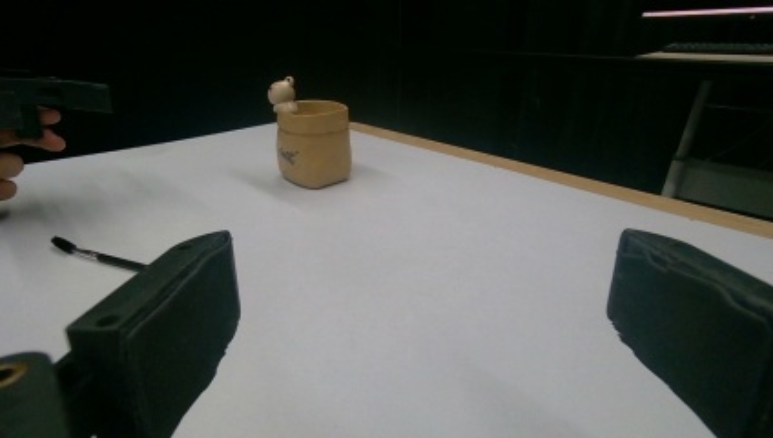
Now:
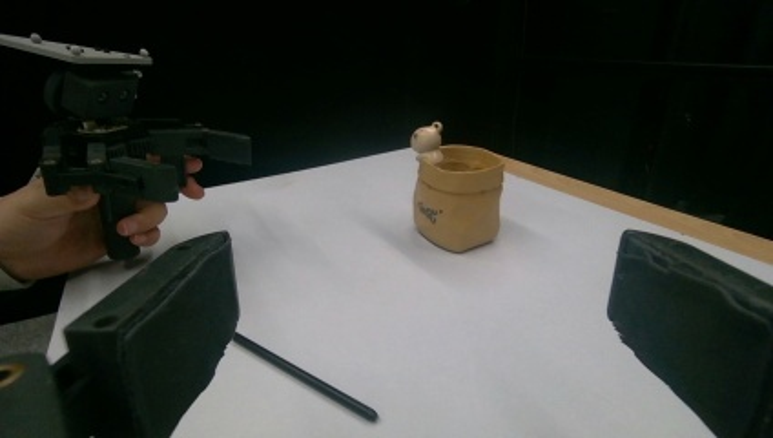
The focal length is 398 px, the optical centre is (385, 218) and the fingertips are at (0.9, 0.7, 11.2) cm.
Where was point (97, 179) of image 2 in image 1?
out of view
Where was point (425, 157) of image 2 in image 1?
[281, 107]
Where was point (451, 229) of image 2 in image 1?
[307, 167]
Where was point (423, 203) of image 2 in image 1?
[283, 148]
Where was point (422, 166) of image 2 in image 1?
[279, 116]
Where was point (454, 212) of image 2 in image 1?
[308, 152]
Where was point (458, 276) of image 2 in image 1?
[315, 205]
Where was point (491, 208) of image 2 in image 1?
[340, 148]
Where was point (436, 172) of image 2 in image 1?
[289, 117]
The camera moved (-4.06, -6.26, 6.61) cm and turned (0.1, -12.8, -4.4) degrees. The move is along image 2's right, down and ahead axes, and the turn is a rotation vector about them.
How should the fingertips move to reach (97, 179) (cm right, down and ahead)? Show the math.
Match in image 1: out of view, so can't triangulate
Depth by eye ≈ 24.1 cm
Right of the camera ≈ -17.7 cm
Down from the camera ≈ -2.4 cm
From the fingertips = (right, down, depth) - fingertips = (-17.7, -2.4, 24.1) - (0.9, 0.7, 11.2) = (-18.6, -3.1, 12.9) cm
If I closed now, would that point be between the fingertips? no
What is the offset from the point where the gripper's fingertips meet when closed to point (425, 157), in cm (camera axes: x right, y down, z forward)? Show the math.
Match in image 1: (281, 107)
Lens distortion: small
With the camera's turn undone = (281, 107) rotated by (-0.1, 12.8, 4.4) degrees = (381, 107)
Disparity in y = 107 - 157 = -50 px
Pixels from centre = 107 - 218 = -111 px
Depth = (focal length × move down - pixels from centre × move ahead) / disparity = (398 × (-6.26) - (-111) × 6.61) / (-50) = (-2491.48 - (-733.71)) / (-50) = -1757.77 / (-50) = 35.2 cm
Right of the camera = (x - centre x) × depth / focal length = (425 - 385) × 35.2 / 398 = 3.5 cm
Down from the camera = (y - centre y) × depth / focal length = (157 - 218) × 35.2 / 398 = -5.4 cm
From the fingertips = (right, down, depth) - fingertips = (3.5, -5.4, 35.2) - (0.9, 0.7, 11.2) = (2.6, -6.1, 24.0) cm
If I closed now, would that point be between the fingertips? no
